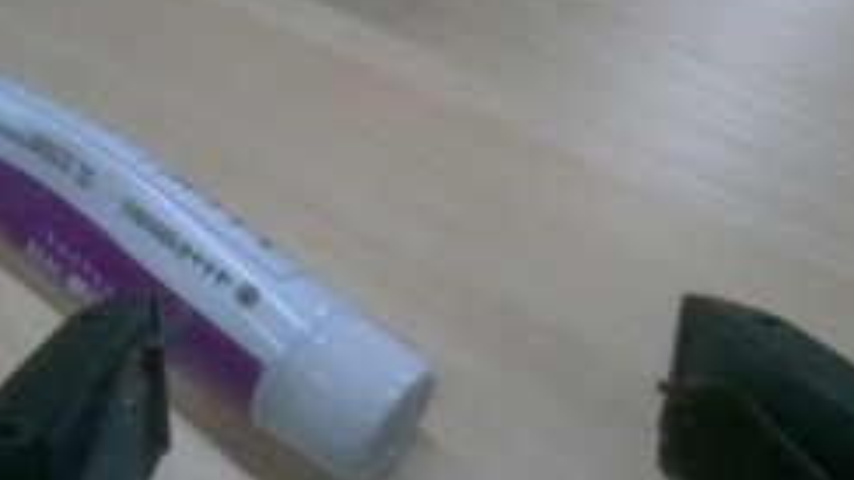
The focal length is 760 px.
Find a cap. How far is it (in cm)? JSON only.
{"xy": [355, 387], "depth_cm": 13.2}
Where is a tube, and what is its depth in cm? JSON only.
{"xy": [103, 215], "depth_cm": 15.9}
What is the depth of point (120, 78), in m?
0.23
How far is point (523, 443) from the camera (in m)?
0.16
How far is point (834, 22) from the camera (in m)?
0.24
